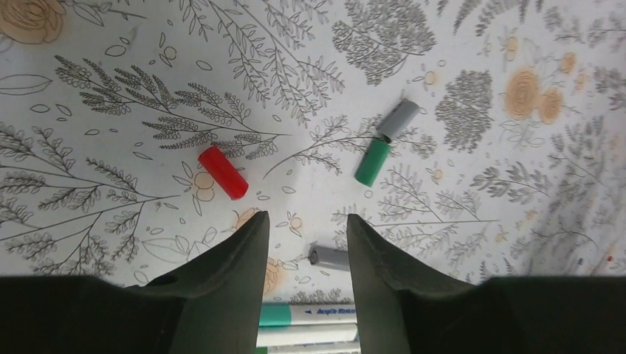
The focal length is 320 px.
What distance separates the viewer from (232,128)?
0.176 m

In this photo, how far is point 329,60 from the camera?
0.188m

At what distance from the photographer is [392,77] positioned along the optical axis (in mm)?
207

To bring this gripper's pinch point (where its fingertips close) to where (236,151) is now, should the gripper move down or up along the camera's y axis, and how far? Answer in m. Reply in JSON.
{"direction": "up", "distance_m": 0.035}

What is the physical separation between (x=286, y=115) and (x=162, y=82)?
0.067 meters

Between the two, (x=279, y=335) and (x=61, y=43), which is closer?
(x=61, y=43)

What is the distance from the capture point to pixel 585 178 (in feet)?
1.057

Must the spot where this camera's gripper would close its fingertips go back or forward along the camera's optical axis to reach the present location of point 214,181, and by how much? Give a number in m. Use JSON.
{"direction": "forward", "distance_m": 0.030}

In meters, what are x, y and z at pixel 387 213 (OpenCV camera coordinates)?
(0.053, 0.024, 0.233)

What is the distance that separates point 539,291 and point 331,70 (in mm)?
176

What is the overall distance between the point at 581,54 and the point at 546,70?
44 mm

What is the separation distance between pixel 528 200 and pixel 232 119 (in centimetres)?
27.9

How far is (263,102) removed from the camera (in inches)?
7.07

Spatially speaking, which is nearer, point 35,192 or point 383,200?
point 35,192

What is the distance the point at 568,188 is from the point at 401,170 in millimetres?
212

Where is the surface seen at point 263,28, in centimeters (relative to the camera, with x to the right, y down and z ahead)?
(-2.7, -8.2, 17.0)

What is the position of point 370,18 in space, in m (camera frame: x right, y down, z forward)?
(0.034, -0.099, 0.191)

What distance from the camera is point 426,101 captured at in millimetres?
222

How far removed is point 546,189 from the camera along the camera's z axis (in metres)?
0.301

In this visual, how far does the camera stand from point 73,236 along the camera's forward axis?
0.522 ft

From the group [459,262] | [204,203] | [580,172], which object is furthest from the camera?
[580,172]

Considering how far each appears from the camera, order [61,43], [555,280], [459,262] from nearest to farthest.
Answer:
[555,280] < [61,43] < [459,262]

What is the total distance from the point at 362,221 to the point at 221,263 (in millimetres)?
63

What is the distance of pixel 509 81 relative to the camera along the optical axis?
0.248 meters

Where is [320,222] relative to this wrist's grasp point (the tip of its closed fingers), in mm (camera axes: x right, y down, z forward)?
(6, 9, 64)

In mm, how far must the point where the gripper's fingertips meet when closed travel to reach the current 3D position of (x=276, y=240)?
63

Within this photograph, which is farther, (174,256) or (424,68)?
(424,68)
